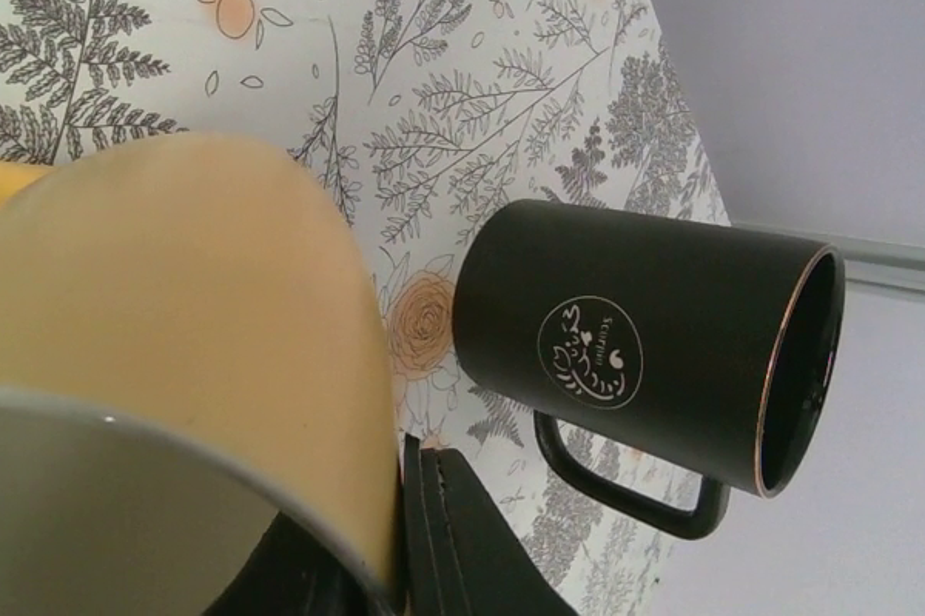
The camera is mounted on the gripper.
the black mug width estimate (cm)	13.2
camera depth of the black mug (cm)	20.1
